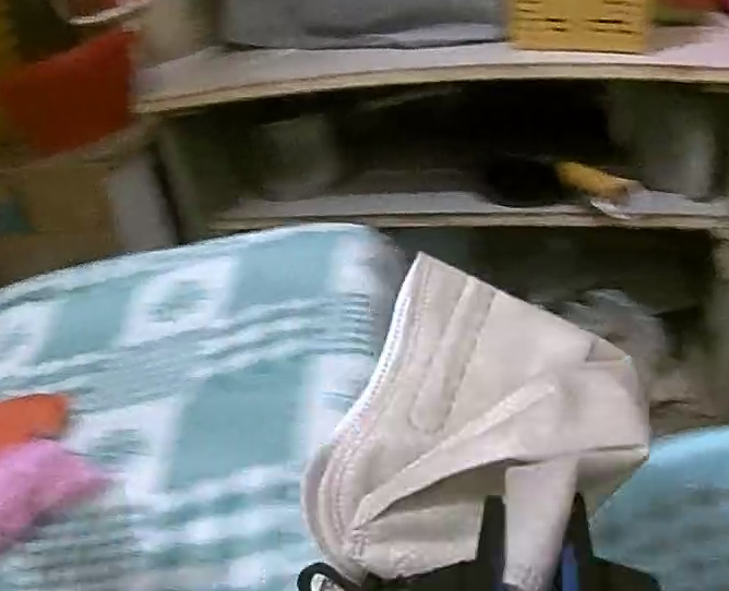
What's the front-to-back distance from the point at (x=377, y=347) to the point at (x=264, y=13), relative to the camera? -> 21.8 in
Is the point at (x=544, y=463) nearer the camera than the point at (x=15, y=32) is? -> yes
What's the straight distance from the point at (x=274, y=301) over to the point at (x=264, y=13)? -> 25.9 in
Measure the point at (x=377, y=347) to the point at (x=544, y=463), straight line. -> 10.7 in
